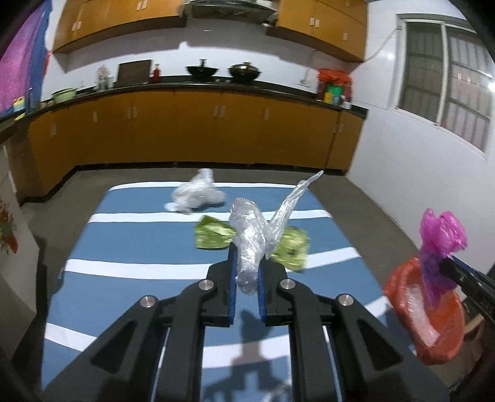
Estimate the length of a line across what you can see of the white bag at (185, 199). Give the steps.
Physical size ≈ 11.6 cm
Opposite edges: (166, 209), (214, 185)
Size in pixels = sqrt((214 - 166)^2 + (209 - 185)^2) = 54 px
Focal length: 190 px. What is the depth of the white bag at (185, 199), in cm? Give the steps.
Depth = focal length * physical size / size in pixels = 190 * 11.6 / 54 = 40.8 cm
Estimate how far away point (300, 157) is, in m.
1.832
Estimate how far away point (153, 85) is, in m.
1.193
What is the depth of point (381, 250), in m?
1.061
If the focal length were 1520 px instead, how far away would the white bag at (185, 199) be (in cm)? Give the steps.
Depth = focal length * physical size / size in pixels = 1520 * 11.6 / 54 = 326.5 cm
